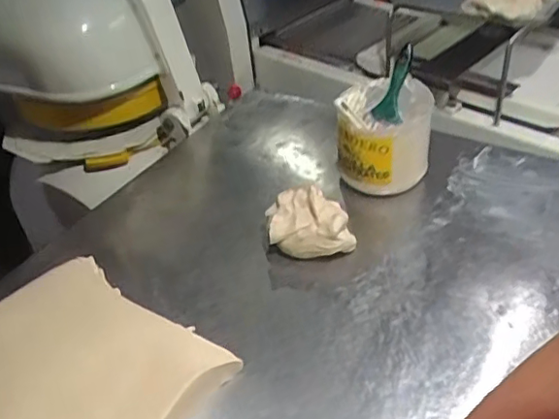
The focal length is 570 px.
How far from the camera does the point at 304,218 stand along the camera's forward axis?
90.6 centimetres

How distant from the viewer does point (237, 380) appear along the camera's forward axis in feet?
2.429

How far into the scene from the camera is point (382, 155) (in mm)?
952

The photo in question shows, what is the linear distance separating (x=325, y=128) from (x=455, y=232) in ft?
1.309

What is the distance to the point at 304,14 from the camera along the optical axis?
1816 mm

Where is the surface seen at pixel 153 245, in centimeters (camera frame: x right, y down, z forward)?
(-22.7, 6.6, 103.2)

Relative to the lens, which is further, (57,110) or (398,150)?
(57,110)

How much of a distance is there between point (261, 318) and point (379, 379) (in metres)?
0.188

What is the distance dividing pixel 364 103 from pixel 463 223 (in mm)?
278

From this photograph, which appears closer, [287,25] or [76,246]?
[76,246]

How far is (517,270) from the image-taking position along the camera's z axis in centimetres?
86.5

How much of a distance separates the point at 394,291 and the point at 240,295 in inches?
9.14

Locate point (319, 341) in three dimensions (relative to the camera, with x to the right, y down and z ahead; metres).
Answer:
(0.056, 0.184, 0.795)

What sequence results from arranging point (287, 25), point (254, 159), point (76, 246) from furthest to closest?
1. point (287, 25)
2. point (254, 159)
3. point (76, 246)

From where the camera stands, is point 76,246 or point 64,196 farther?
point 64,196

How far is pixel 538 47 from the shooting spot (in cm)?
140.1

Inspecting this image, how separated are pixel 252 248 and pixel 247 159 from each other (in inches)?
9.74

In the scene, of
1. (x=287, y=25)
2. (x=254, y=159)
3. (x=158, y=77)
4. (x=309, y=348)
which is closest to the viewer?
(x=309, y=348)

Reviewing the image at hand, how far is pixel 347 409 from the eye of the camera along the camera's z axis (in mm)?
710

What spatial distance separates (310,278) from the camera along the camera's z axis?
894mm

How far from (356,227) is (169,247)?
0.321m

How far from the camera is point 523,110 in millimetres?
1276

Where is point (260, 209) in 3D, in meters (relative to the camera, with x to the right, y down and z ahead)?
(-0.035, 0.001, 1.048)
